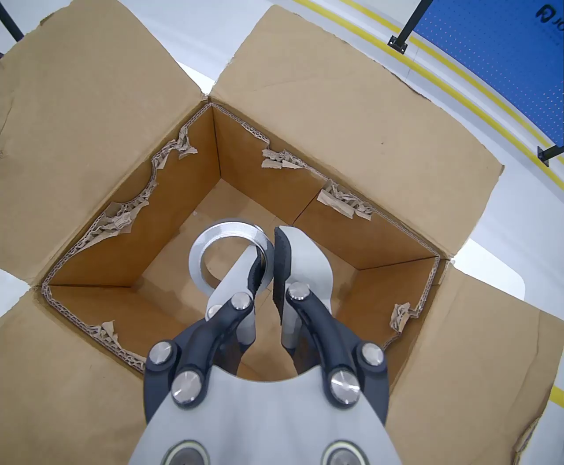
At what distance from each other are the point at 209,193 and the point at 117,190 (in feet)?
0.597

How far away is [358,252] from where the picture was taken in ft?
1.040

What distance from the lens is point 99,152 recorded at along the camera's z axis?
0.174 meters

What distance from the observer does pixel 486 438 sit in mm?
163

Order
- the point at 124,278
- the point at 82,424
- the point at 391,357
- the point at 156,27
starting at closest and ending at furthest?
the point at 82,424 → the point at 391,357 → the point at 124,278 → the point at 156,27

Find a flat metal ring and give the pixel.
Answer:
[220, 233]

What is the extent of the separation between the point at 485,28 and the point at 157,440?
2194 mm

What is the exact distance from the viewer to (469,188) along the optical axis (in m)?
0.216

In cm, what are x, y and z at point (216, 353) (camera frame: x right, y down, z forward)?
(-1.9, 3.8, 6.8)

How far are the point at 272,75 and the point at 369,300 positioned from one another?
29.9 cm

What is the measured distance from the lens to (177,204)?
294mm

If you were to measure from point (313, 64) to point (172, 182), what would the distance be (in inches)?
8.06

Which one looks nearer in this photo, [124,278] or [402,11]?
[124,278]

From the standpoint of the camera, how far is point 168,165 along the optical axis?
0.224 m

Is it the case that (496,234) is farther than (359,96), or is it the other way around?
(496,234)

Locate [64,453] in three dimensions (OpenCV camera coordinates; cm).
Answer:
(-14.8, 15.3, 13.2)

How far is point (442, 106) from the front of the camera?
1.408 metres

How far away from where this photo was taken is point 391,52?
1453 mm
